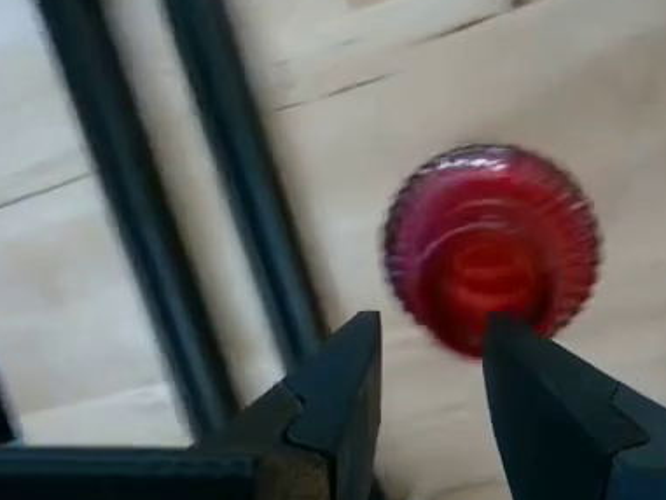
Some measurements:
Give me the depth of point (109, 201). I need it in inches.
The depth is 10.4 in.

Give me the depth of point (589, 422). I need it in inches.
The depth is 2.5 in.

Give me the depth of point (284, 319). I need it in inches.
The depth is 10.0 in.

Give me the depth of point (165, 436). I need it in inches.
The depth is 11.4 in.

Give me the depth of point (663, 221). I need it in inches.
The depth is 8.4 in.

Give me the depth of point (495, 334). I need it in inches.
The depth is 3.7 in.

